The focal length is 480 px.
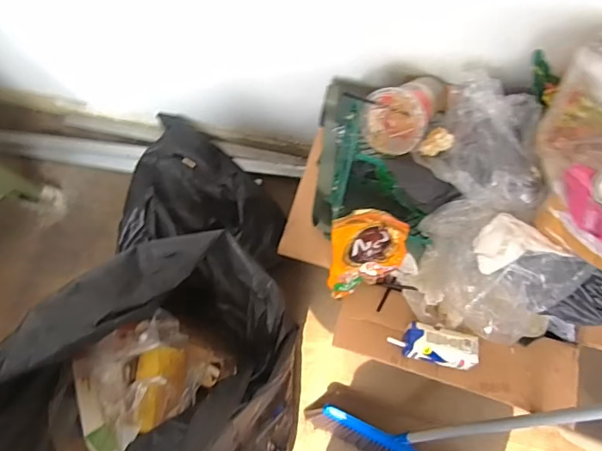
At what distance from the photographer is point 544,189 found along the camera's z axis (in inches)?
24.81

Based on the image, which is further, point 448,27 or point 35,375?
point 448,27

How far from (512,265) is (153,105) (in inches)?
36.18

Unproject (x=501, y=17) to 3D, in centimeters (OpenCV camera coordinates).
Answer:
(28.2, -29.2, 67.9)

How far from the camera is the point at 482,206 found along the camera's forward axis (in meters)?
0.640

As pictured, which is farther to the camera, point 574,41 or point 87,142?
point 87,142

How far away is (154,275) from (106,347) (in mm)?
110

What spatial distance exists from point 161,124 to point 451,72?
0.698 metres

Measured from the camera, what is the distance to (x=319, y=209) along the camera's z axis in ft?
2.642

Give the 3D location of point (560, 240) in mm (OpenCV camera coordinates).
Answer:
(322, 19, 601)

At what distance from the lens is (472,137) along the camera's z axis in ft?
2.226

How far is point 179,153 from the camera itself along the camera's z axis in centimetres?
108.1

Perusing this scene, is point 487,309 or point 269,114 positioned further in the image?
point 269,114

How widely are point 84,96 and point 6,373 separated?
927 mm

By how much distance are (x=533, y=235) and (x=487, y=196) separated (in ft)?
0.248

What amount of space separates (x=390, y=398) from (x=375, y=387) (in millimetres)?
41

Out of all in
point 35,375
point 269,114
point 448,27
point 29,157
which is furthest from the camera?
point 29,157

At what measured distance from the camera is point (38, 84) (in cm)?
115.4

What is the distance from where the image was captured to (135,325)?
0.696m

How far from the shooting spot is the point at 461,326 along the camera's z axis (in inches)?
28.50

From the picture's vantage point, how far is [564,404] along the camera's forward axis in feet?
2.408

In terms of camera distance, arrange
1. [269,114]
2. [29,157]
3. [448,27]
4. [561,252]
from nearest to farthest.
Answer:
[561,252] → [448,27] → [269,114] → [29,157]

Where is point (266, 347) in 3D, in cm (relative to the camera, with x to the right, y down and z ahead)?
(-5.0, 17.6, 69.4)
